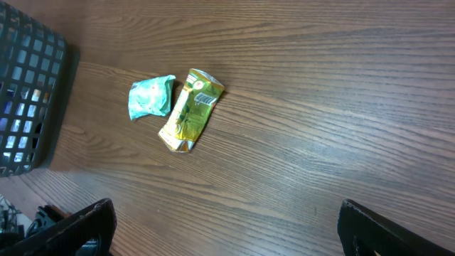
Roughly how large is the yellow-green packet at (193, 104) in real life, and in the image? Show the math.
Real span ≈ 13.5 cm
Opposite edges: (171, 150), (209, 74)
Span in pixels = √((209 − 171)² + (150 − 74)²) = 85 px
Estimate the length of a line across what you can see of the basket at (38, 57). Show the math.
Real span ≈ 34.3 cm
Opposite edges: (39, 23), (39, 166)
Span in pixels = 166 − 23 = 143 px
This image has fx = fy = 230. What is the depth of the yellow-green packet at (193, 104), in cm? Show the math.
Depth = focal length × real span / span in pixels = 230 × 13.5 / 85 = 36.5 cm
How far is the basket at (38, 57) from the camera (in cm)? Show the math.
Depth = focal length × real span / span in pixels = 230 × 34.3 / 143 = 55.2 cm
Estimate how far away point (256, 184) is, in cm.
35.2
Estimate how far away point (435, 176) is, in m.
0.264
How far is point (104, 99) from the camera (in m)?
0.532
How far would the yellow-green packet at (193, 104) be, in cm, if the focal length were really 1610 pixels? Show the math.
Depth = focal length × real span / span in pixels = 1610 × 13.5 / 85 = 255.7 cm
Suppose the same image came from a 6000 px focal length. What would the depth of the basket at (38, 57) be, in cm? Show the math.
Depth = focal length × real span / span in pixels = 6000 × 34.3 / 143 = 1439.2 cm
